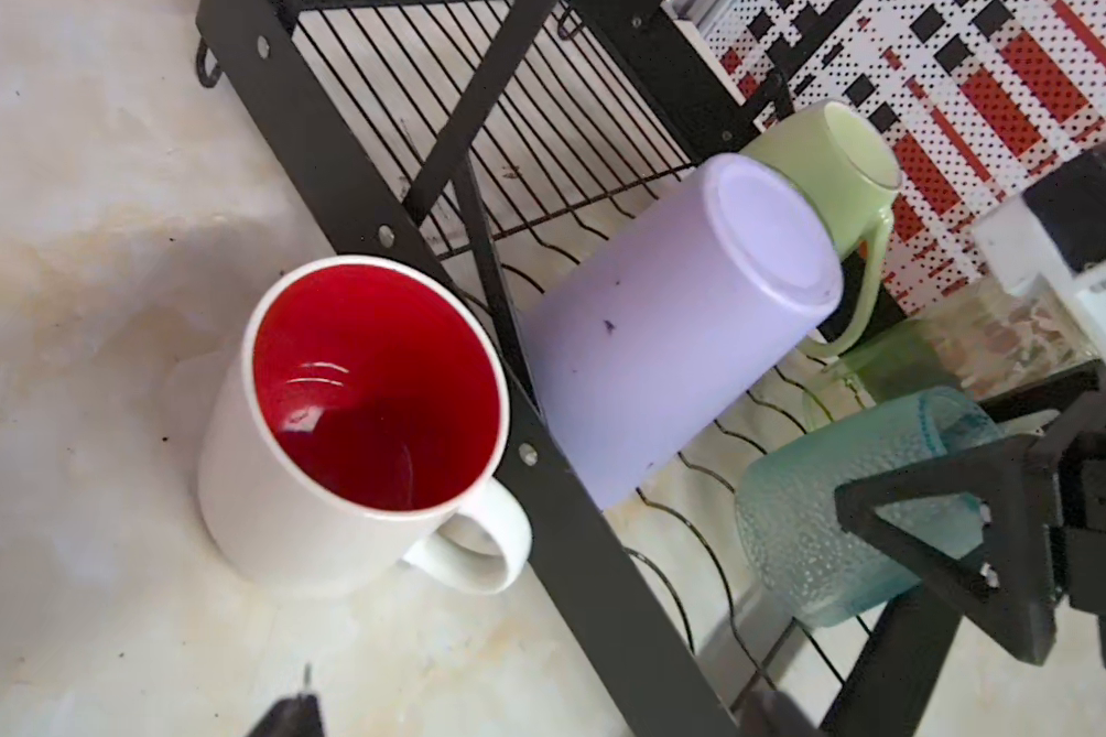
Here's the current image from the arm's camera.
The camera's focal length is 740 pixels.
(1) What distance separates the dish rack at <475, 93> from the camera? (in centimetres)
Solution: Maybe 24 cm.
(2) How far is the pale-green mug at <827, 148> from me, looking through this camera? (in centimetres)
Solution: I'd say 37 cm.
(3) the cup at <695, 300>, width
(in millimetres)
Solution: Maybe 66 mm.
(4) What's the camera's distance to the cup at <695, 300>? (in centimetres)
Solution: Depth: 23 cm.
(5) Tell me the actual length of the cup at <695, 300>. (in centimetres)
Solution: Roughly 12 cm.
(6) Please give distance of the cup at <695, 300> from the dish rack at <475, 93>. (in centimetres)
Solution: They're about 9 cm apart.
